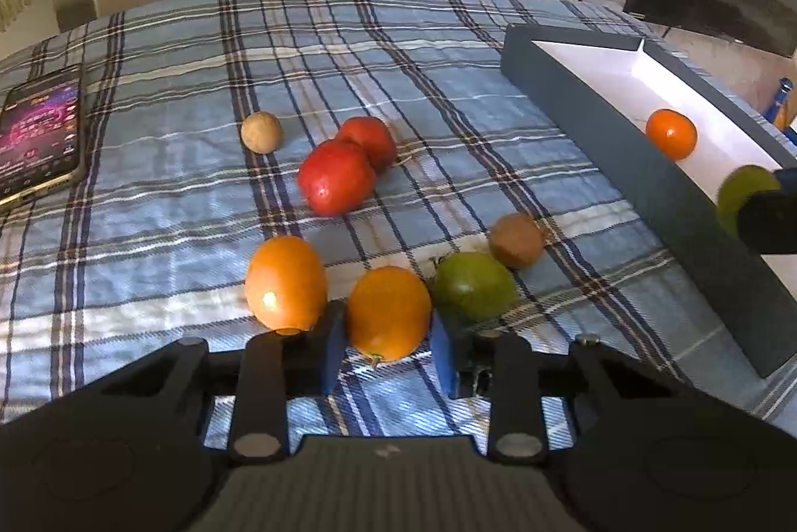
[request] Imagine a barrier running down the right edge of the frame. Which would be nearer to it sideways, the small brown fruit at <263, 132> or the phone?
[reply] The small brown fruit.
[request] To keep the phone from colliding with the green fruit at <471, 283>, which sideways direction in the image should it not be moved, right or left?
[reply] Right.
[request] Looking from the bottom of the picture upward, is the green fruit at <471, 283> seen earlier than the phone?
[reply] Yes.
